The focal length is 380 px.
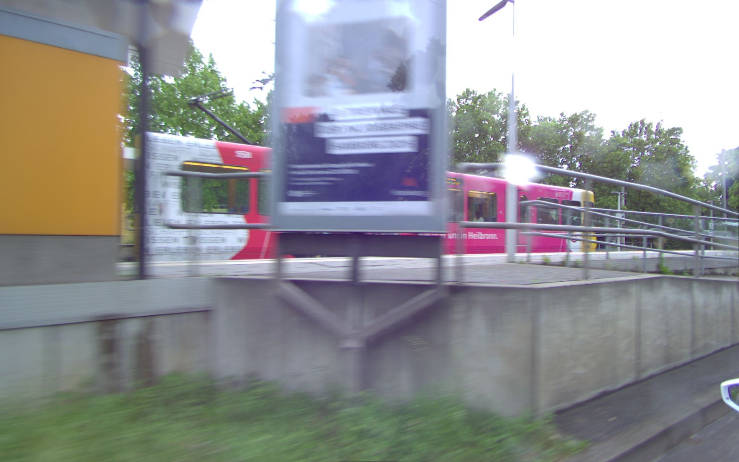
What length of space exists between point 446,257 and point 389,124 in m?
1.04

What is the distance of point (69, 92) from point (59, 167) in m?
0.56

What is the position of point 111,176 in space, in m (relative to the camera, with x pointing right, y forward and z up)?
(-2.07, 3.00, 0.43)

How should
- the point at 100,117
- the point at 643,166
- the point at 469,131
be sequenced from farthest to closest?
the point at 643,166, the point at 100,117, the point at 469,131

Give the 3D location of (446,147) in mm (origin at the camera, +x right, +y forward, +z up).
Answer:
(522, 2673, 586)

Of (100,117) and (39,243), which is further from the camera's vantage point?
(100,117)

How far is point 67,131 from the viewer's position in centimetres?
286

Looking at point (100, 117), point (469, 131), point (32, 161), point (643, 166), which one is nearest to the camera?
point (469, 131)

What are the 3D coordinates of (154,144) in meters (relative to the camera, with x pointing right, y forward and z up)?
(-1.79, 3.11, 0.70)

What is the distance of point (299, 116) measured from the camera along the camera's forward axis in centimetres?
288

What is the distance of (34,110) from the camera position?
2.76 m

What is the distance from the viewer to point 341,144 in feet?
9.25

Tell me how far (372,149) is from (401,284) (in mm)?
1010

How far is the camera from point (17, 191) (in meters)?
2.71

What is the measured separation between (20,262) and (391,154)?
2.76m

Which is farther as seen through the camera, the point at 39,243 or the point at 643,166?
the point at 643,166

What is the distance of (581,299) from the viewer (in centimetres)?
306

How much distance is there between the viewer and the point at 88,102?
9.54 ft

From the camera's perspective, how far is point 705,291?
4.48 m

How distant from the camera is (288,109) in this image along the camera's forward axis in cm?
293

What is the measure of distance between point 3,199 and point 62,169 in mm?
397

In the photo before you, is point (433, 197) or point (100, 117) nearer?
point (433, 197)

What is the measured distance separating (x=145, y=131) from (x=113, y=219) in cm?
74
